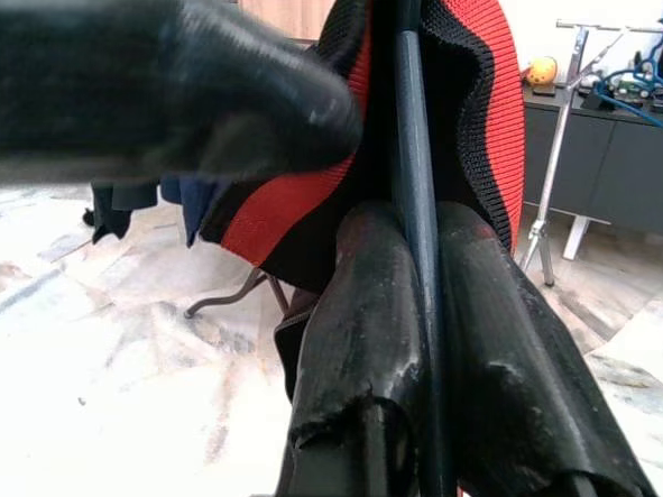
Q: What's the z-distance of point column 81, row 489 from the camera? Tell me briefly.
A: 89.8 centimetres from the camera.
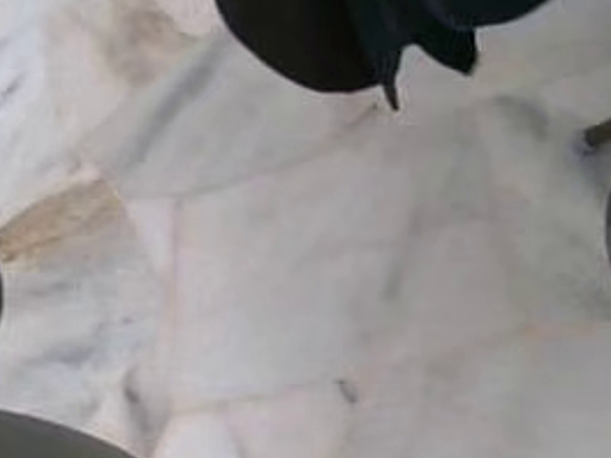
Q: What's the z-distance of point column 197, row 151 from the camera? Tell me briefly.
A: 121.1 centimetres from the camera.
